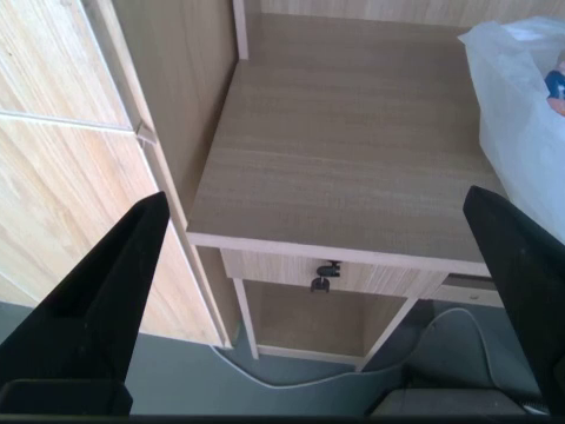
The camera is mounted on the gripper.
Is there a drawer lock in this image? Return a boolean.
true

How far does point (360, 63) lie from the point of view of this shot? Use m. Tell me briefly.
Looking through the camera, point (360, 63) is about 0.633 meters away.

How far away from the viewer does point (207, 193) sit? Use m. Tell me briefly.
Along the camera's viewing axis, point (207, 193) is 0.471 meters out.

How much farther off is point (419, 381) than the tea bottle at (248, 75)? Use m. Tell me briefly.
I don't see a tea bottle.

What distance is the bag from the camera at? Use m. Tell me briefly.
The depth of the bag is 0.338 meters.

